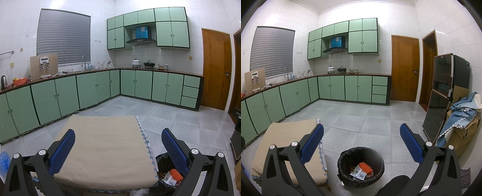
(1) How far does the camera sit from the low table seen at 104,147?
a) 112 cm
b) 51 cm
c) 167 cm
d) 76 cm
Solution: b)
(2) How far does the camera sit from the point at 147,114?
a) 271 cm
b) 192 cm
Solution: b)
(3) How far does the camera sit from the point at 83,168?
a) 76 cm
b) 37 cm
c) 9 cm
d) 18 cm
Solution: b)
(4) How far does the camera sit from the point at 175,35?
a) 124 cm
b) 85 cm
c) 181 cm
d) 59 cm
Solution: c)
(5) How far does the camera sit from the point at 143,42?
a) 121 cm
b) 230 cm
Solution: b)
